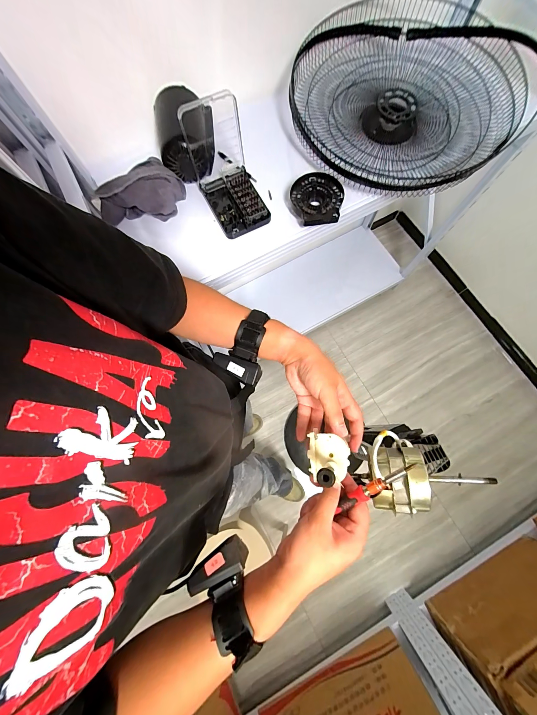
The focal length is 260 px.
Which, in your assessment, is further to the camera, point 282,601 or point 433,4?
point 433,4

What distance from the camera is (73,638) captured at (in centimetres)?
17.9

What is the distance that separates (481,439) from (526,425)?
24.8 centimetres

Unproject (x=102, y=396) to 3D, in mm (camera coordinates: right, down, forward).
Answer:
(-131, 31, 205)

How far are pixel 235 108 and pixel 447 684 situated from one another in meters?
1.60

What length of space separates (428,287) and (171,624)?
186.6 cm

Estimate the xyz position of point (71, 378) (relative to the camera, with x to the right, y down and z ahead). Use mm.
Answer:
(-141, 15, 185)

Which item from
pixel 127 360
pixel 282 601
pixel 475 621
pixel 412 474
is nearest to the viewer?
pixel 127 360

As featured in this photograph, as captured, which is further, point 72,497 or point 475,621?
point 475,621

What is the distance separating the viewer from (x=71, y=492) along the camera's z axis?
0.613 ft

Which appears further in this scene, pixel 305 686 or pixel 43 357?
pixel 305 686

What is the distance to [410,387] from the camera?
1.42m

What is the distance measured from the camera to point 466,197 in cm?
98.0

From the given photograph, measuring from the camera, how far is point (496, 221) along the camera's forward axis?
1.23 metres

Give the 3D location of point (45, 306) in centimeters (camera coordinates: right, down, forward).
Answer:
(-15.3, -3.5, 17.8)

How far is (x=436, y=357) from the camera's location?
1474 mm

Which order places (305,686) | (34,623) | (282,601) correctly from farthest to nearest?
(305,686), (282,601), (34,623)

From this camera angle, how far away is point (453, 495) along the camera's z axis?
1.22 metres

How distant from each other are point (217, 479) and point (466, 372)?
5.241ft

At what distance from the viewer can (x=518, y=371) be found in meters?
1.41

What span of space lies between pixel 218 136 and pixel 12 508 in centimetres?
71.9

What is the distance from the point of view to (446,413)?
4.654 feet

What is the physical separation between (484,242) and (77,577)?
1.86 m
